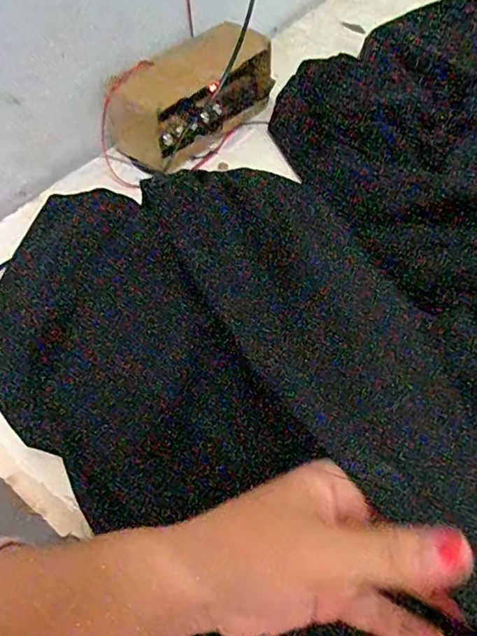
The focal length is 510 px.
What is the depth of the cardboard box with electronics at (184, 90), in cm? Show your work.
Edge pixels: (114, 146), (270, 42)
Physical size ~ 19.6 cm
Size in pixels = sqrt((270 - 114)**2 + (146 - 42)**2) = 187 px
Depth = focal length * physical size / size in pixels = 510 * 19.6 / 187 = 53.5 cm
